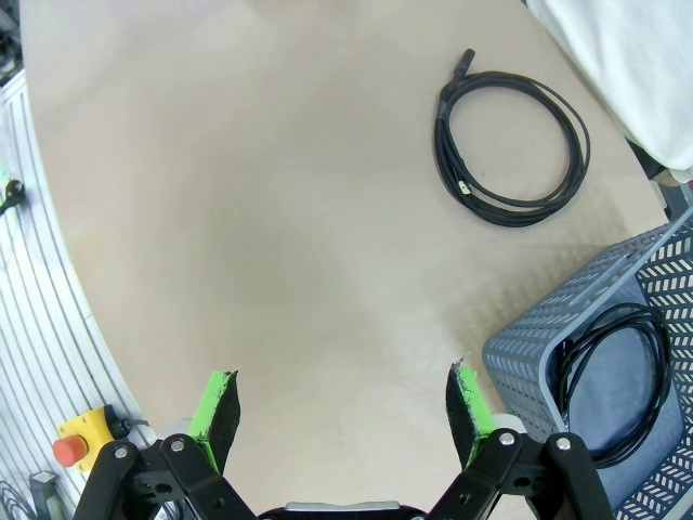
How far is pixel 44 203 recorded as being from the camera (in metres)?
0.472

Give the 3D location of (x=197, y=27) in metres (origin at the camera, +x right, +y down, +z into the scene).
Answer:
(-0.166, -0.270, 0.356)

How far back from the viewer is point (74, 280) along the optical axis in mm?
464

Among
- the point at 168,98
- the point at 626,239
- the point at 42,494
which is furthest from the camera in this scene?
the point at 42,494

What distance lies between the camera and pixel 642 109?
0.322 metres

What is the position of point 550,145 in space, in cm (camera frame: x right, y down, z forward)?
(21.2, -12.9, 35.5)

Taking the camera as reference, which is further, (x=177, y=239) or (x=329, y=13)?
(x=329, y=13)

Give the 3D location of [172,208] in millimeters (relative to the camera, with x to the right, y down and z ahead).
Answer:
(-162, -57, 336)

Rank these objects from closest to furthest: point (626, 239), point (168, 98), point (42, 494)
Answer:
1. point (626, 239)
2. point (168, 98)
3. point (42, 494)

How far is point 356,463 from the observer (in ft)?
1.051

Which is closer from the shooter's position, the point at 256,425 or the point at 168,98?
the point at 256,425

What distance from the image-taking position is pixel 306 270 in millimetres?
335

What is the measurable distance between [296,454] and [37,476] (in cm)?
46.7

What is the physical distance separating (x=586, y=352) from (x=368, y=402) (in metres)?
0.211

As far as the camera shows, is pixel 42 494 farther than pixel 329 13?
Yes

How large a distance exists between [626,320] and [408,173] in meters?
0.257

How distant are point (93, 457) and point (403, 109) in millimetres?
548

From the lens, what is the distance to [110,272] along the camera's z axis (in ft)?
1.078

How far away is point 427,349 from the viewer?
13.07 inches

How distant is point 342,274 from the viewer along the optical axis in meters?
0.336

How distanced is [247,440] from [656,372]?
43.8 centimetres

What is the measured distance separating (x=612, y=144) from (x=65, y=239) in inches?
23.79

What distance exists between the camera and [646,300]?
339 mm
